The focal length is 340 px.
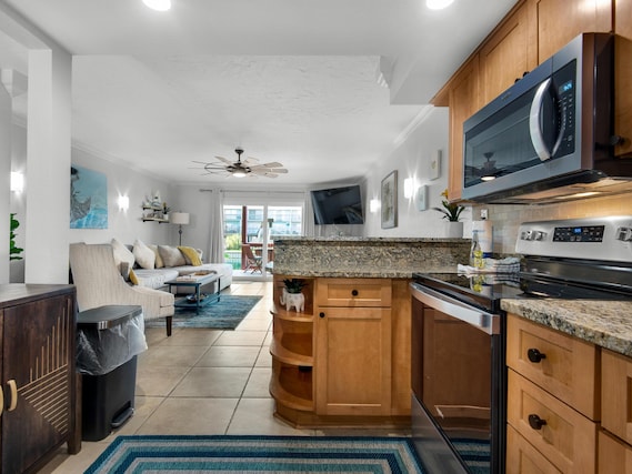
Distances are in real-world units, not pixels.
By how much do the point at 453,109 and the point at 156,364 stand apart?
298 centimetres

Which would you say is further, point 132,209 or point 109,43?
point 132,209

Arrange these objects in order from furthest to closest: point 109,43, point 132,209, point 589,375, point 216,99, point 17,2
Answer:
point 132,209
point 216,99
point 109,43
point 17,2
point 589,375

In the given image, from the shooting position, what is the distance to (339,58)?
2.61m

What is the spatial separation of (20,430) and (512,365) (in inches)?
71.1

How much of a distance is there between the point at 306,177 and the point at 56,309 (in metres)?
6.21

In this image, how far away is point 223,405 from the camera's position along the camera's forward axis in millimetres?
2200

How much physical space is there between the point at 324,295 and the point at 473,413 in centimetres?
90

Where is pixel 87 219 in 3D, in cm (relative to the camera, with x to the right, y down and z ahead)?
(-341, -27, 498)

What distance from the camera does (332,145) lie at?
201 inches

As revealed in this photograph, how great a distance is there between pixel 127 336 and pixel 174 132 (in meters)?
3.23

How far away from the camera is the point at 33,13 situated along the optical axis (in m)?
1.57

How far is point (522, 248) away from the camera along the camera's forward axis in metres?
1.80

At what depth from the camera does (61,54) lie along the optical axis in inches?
73.8

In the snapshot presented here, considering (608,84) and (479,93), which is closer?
(608,84)

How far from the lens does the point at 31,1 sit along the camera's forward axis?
1491 millimetres

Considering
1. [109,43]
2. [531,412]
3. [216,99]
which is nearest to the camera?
[531,412]

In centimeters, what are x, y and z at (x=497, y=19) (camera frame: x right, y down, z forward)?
(83, -101, 164)

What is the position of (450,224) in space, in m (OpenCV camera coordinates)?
(1.09, -0.10, 2.87)

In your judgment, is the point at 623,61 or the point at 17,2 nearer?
the point at 623,61

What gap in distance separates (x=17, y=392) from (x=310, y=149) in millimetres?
4560

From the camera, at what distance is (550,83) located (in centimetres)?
118

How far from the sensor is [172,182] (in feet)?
26.4
